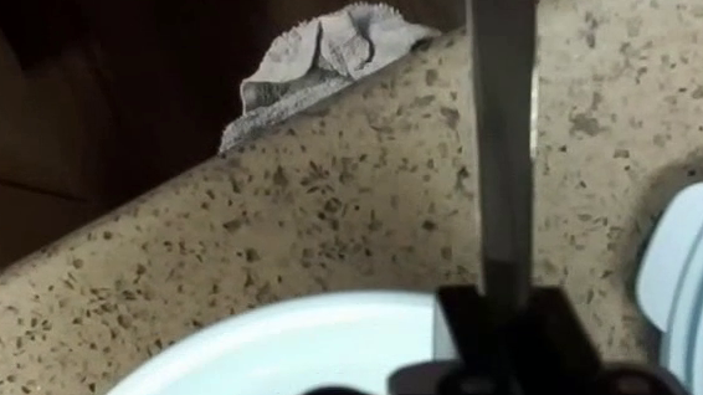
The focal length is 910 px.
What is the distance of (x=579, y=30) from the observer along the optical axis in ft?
0.931

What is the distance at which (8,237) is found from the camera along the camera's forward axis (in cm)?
76.5

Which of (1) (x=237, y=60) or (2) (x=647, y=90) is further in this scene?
(1) (x=237, y=60)

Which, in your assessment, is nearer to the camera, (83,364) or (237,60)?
(83,364)

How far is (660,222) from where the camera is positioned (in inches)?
10.43

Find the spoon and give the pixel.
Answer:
(499, 92)

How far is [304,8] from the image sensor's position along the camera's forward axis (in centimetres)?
113.6

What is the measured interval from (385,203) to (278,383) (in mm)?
74

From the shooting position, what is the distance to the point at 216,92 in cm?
113.3

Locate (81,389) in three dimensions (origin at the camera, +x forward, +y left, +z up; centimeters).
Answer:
(28.3, 8.5, -6.1)

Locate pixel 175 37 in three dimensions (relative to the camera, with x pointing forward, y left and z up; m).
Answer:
(1.140, 0.217, 0.195)

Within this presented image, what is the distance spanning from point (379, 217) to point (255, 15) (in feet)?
2.937

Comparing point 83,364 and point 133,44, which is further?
point 133,44

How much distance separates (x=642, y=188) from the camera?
0.911 feet

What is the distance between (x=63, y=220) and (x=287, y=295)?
0.700m

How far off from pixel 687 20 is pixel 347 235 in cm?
12.2

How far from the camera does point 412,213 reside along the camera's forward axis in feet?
0.924

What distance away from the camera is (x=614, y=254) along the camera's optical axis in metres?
0.276
